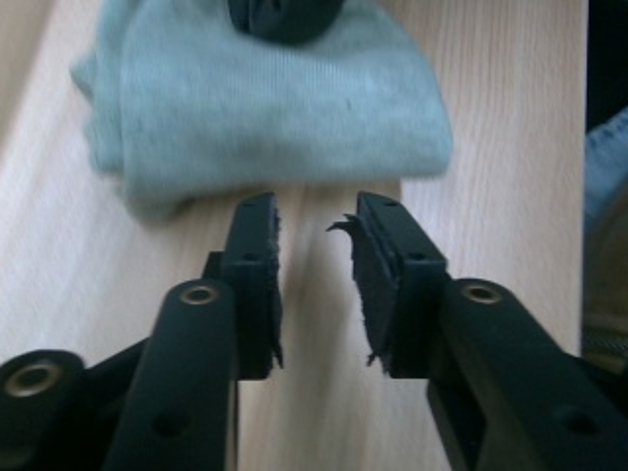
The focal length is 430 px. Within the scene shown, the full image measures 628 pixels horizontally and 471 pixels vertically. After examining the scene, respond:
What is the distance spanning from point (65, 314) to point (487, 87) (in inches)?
5.69

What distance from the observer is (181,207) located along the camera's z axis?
0.122 m

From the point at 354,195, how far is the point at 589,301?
4.55 inches

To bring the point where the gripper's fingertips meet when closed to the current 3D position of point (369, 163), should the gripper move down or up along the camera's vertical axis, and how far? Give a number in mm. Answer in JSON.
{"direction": "up", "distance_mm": 26}

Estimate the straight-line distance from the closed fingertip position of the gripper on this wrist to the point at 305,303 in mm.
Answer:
13

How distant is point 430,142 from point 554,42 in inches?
2.94

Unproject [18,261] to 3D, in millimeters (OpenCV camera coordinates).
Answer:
(-83, 7, 113)

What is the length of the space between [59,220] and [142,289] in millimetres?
32

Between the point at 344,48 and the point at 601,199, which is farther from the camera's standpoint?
the point at 601,199

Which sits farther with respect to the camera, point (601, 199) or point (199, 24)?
point (601, 199)

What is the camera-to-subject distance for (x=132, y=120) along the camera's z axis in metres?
0.100

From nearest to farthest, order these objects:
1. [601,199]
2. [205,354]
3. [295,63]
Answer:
[205,354]
[295,63]
[601,199]

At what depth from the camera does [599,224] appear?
7.97 inches

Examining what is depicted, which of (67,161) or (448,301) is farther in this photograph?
(67,161)

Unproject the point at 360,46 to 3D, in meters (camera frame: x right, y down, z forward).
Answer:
(0.012, -0.050, 0.113)

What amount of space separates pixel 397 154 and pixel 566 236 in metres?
0.062

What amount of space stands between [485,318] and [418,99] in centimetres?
6.3

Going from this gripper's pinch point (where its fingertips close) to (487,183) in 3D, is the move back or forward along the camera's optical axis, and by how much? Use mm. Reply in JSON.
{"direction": "forward", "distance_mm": 19}

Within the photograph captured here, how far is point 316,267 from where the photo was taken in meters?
0.122

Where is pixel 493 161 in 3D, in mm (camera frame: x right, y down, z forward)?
(55, -23, 135)

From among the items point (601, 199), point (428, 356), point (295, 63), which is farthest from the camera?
point (601, 199)

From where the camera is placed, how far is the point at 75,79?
124 mm

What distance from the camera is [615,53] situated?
0.230 m

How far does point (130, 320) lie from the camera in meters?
0.113

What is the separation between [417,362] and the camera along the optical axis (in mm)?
83

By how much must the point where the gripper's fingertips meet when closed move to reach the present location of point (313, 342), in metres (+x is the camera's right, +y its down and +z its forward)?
(-0.003, 0.022, 0.003)

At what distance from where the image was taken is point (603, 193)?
8.68 inches
